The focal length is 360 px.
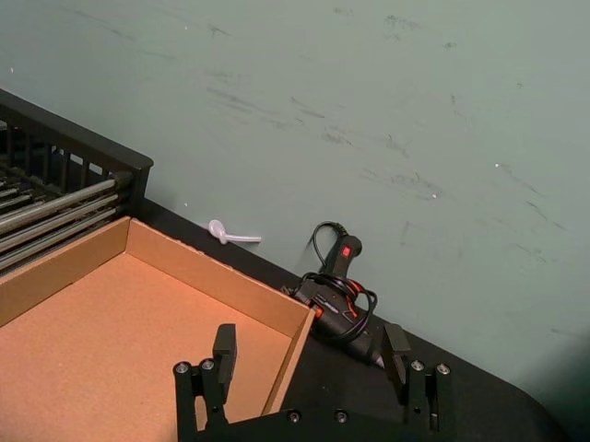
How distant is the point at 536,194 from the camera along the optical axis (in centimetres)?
33.9

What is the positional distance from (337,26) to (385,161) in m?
0.137

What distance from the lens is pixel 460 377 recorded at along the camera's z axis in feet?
1.249

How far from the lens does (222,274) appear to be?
339 mm

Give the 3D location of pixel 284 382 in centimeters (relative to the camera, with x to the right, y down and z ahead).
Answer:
(-0.9, 10.8, 24.9)

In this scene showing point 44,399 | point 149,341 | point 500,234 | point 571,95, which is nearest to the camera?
point 44,399

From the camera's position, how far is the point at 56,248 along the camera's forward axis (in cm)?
28.6

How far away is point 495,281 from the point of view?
37.9 cm

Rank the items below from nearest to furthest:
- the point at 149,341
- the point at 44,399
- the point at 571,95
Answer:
the point at 44,399, the point at 149,341, the point at 571,95

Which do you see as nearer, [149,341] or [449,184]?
[149,341]

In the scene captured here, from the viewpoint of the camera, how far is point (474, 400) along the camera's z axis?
358 millimetres

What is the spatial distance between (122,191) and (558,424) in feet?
1.629

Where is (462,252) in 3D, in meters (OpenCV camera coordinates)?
(0.173, 0.028, 0.379)

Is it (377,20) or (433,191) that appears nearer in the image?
(377,20)

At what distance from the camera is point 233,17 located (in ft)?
1.198

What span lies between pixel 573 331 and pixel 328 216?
0.923 feet

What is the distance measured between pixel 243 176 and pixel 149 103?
0.467 ft

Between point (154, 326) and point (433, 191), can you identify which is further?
point (433, 191)

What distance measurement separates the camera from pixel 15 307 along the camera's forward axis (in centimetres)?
25.4

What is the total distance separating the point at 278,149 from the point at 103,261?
0.208m

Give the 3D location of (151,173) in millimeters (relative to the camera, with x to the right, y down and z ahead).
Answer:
(-186, -68, 463)

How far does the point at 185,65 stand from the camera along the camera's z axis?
0.398m

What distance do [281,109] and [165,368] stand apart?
270 millimetres
